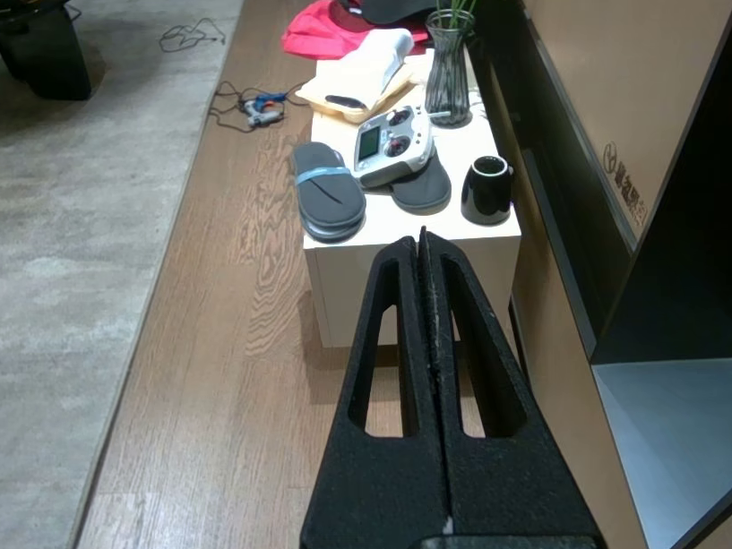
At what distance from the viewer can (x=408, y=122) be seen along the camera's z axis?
1097 mm

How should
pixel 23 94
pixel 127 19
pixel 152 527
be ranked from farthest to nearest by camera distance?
pixel 127 19 → pixel 23 94 → pixel 152 527

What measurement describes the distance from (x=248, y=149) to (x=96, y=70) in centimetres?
92.1

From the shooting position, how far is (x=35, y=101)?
2192 mm

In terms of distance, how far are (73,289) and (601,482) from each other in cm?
134.5

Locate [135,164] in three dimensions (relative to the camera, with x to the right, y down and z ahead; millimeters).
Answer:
(-760, -365, 1888)

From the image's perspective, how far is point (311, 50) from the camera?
1475 mm

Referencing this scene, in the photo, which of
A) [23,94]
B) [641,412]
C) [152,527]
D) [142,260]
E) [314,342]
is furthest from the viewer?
[23,94]

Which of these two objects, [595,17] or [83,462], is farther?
[83,462]

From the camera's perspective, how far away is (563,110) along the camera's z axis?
957mm

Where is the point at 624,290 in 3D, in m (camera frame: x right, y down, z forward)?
(0.335, 0.020, 0.749)

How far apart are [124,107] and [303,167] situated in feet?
4.412

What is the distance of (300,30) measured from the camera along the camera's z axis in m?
1.516

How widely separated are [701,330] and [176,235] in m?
1.335

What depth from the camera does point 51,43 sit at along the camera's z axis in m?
2.032

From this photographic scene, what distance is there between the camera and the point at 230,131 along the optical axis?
1993 mm

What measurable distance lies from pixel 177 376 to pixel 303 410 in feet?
1.021

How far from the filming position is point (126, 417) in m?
1.258

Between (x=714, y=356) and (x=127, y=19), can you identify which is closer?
(x=714, y=356)

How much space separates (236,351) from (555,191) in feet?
2.613

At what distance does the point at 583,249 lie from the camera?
3.026ft

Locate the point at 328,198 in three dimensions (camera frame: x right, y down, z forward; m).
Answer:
(-0.071, -0.139, 1.035)

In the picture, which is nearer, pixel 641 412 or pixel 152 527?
pixel 641 412
